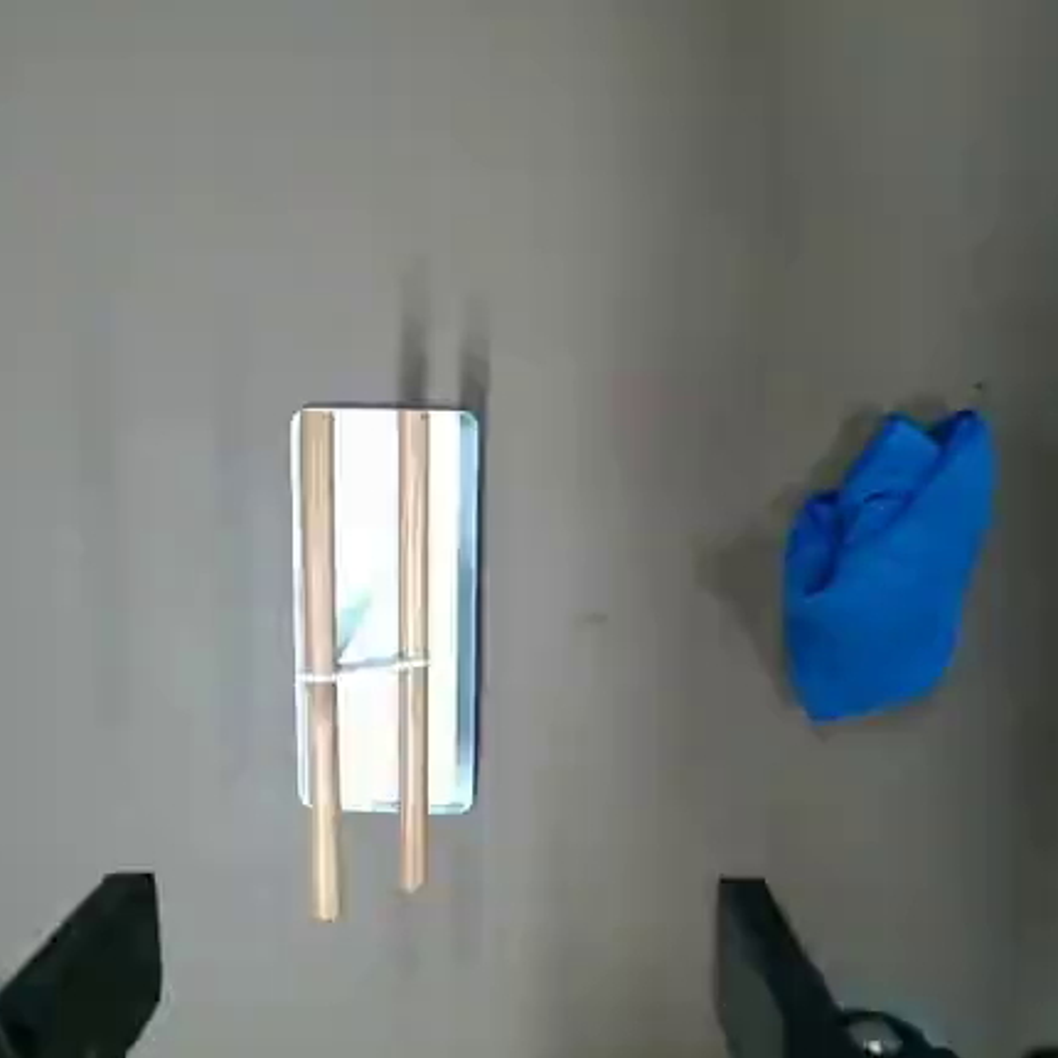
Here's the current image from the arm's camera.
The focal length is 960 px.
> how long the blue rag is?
17.4 cm
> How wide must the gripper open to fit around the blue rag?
9.8 cm
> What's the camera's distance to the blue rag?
52.1 cm
